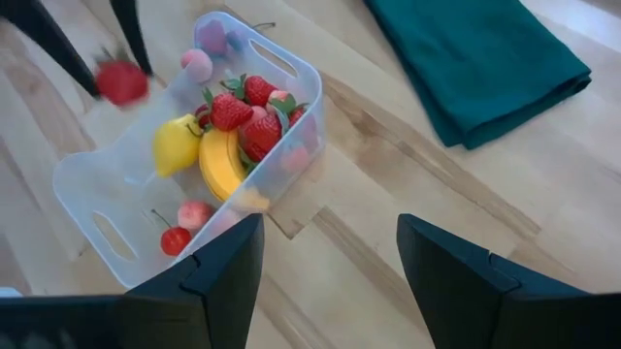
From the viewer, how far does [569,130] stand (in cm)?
25.4

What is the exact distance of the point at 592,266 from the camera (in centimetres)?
22.3

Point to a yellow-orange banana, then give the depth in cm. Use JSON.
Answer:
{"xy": [222, 162], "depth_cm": 27.1}

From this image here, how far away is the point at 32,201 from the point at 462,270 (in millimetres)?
438

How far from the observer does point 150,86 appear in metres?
0.364

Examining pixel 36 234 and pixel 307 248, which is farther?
pixel 36 234

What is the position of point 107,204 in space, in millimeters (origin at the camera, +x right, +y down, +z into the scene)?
(-176, 26, 274)

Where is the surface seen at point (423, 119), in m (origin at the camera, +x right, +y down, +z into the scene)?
(0.102, -0.049, 0.283)

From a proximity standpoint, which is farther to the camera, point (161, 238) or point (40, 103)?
point (40, 103)

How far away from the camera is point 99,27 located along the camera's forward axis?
16.24 inches

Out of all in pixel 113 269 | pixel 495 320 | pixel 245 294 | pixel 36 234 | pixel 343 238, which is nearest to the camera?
pixel 495 320

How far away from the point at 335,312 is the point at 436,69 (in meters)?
0.227

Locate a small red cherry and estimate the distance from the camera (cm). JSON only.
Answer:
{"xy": [175, 240], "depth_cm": 27.0}

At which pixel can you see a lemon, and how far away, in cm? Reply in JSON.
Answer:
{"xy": [175, 143], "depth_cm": 28.3}

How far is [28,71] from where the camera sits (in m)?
0.415

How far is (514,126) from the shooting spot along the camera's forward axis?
0.858 feet

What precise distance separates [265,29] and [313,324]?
30.4 cm

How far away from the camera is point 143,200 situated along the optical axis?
0.316 m

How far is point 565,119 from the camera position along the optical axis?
258 millimetres

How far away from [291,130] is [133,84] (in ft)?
0.342
